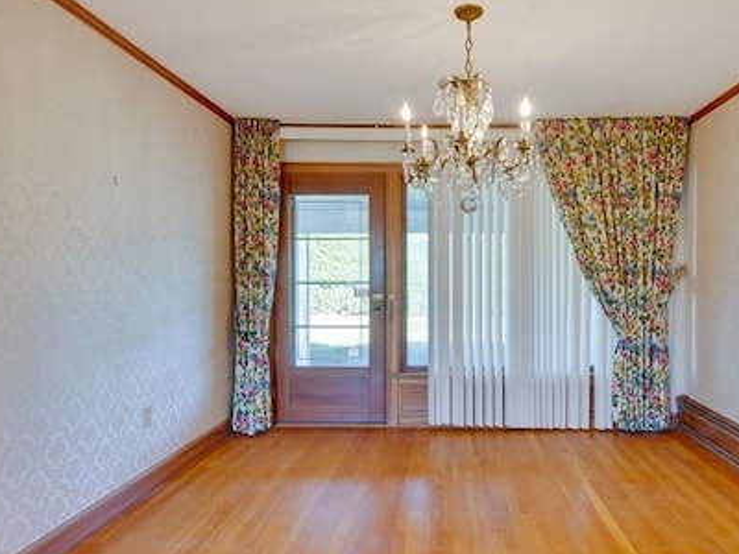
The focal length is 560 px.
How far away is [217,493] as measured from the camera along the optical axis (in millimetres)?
3416

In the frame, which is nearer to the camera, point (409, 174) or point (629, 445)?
point (409, 174)

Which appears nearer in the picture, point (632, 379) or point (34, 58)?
point (34, 58)

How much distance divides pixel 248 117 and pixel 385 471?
285 cm

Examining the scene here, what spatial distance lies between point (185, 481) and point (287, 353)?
1342mm

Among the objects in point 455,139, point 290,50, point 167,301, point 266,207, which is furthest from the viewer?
point 266,207

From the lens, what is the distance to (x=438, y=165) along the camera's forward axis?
2514 mm

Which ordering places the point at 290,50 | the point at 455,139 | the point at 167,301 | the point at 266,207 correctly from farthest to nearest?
the point at 266,207 → the point at 167,301 → the point at 290,50 → the point at 455,139

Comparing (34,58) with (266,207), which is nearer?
(34,58)

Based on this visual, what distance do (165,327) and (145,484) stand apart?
898 mm

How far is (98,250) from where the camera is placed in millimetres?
2998

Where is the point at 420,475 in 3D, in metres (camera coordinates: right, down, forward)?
(0.34, 1.25, 3.54)

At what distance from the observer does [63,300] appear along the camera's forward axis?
2739 mm

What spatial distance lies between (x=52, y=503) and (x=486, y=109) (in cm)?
258

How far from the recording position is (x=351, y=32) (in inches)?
110

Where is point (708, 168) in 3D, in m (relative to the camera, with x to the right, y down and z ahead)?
(2.51, -0.80, 3.78)

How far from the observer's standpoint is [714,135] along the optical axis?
3681mm

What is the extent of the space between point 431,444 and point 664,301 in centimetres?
211

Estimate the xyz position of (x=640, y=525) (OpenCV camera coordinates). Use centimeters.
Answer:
(137, 125, 268)

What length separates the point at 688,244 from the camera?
4122 millimetres

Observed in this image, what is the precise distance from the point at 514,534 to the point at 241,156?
3.34 m

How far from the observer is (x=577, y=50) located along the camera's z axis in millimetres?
2883

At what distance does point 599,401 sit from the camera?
14.0 ft
